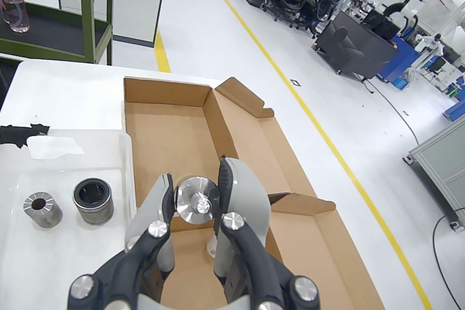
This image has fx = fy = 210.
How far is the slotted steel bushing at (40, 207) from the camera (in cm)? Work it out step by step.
Actual size ≈ 5.9 cm
Edges: (30, 194), (55, 225)
Size in the image = √((55 − 30)² + (225 − 194)²) = 40 px
Distance from the camera = focal length × actual size / size in the image = 210 × 5.9 / 40 = 31.0 cm
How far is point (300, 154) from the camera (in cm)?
161.2
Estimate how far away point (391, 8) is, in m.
2.429
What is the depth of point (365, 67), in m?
3.053
